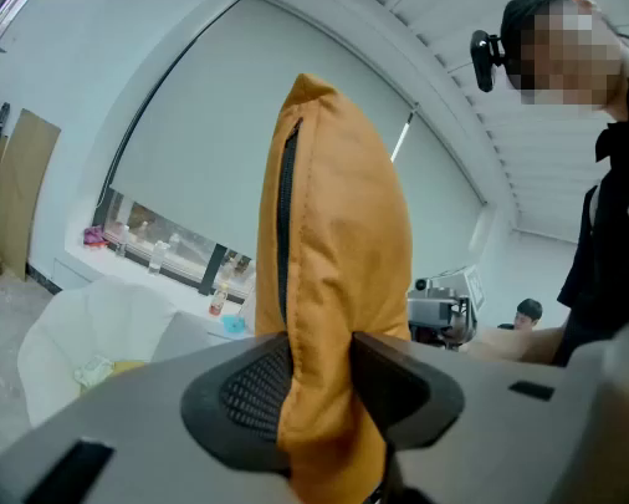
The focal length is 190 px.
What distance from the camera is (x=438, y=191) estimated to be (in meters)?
1.595

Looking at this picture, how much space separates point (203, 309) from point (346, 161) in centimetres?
128.3

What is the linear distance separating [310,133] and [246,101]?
1332mm

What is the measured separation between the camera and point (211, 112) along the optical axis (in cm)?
93.3

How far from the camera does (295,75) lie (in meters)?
0.997

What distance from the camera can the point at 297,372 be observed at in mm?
99

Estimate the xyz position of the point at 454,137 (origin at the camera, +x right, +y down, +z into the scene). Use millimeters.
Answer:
(1413, -1152, 1422)

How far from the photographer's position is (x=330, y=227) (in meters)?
0.096

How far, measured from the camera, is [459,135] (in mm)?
1380

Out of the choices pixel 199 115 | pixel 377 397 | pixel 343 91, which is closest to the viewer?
pixel 377 397

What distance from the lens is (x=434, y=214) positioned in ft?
5.386

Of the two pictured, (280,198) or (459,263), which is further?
(459,263)

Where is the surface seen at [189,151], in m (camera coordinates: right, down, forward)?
(-0.784, -0.614, 0.959)

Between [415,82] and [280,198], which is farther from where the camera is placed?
[415,82]

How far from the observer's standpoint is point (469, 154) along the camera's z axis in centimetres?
151.4

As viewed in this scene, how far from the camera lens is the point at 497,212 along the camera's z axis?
71.16 inches

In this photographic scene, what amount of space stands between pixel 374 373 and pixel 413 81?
2003 mm

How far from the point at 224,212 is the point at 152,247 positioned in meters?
0.718

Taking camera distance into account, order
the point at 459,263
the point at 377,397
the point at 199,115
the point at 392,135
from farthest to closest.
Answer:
the point at 459,263 > the point at 392,135 > the point at 199,115 > the point at 377,397

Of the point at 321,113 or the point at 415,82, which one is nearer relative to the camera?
the point at 321,113

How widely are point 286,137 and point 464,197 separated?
2.479 m

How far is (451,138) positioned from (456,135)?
0.065 m

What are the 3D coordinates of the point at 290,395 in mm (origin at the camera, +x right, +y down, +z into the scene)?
(-15, 87, 100)
